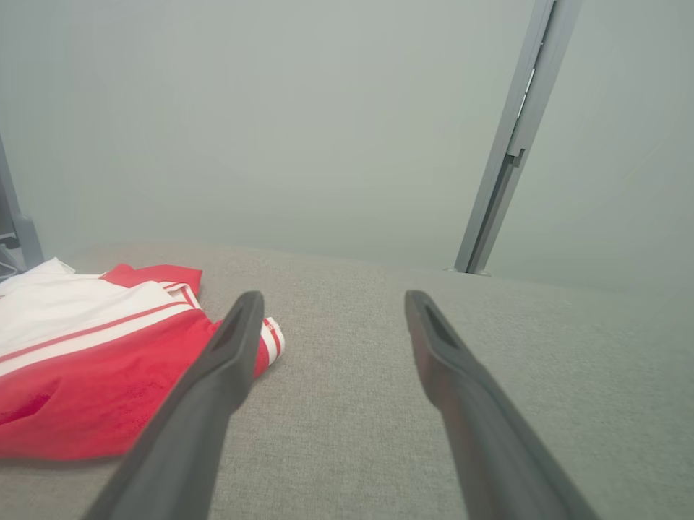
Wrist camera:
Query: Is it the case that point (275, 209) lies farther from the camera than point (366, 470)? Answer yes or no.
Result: Yes.
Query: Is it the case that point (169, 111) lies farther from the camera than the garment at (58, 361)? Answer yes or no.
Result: Yes.
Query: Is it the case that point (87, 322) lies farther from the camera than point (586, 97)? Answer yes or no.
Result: No.
